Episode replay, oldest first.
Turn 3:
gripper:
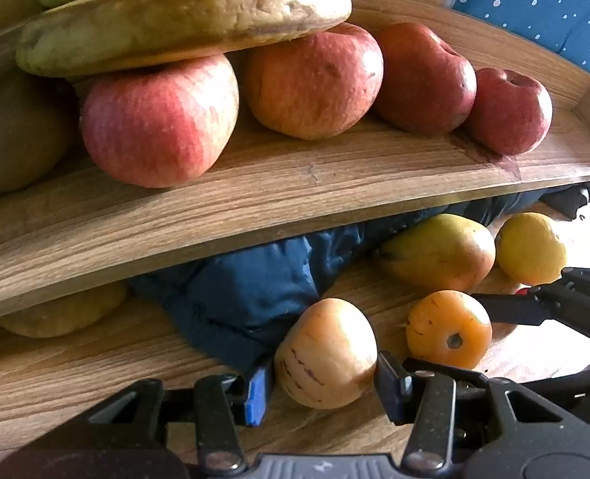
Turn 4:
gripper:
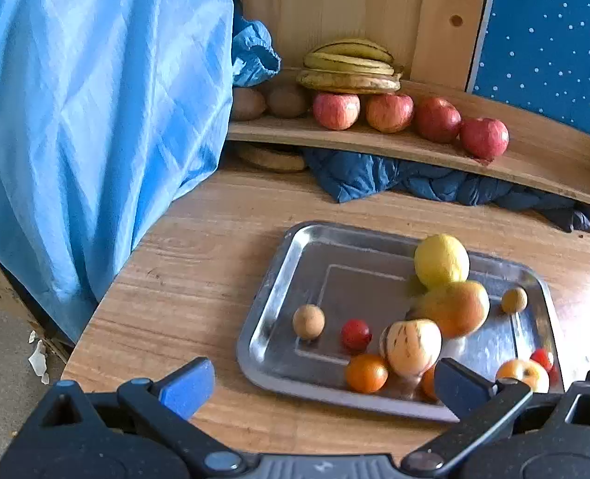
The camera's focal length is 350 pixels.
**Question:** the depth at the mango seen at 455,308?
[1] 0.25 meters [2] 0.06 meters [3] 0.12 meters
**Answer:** [1] 0.25 meters

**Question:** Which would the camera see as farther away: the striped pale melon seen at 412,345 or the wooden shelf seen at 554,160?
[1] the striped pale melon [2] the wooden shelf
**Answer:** [2] the wooden shelf

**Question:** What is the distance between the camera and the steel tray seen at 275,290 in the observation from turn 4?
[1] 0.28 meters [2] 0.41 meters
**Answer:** [1] 0.28 meters

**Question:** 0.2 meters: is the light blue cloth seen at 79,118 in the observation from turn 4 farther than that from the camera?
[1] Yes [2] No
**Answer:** [1] Yes

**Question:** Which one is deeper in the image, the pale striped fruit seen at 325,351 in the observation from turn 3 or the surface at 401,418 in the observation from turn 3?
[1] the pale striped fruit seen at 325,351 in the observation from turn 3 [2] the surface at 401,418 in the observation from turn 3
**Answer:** [1] the pale striped fruit seen at 325,351 in the observation from turn 3

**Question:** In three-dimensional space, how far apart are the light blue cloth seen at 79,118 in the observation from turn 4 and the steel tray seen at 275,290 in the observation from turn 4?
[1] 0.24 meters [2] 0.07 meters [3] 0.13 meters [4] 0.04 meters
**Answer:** [1] 0.24 meters

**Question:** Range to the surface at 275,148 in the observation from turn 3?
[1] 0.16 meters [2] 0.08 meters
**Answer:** [1] 0.16 meters

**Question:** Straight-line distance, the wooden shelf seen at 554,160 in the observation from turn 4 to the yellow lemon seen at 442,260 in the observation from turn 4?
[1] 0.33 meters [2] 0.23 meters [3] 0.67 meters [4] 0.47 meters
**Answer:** [1] 0.33 meters

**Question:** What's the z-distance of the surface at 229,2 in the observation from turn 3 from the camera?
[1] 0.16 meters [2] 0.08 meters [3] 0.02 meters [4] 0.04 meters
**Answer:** [2] 0.08 meters

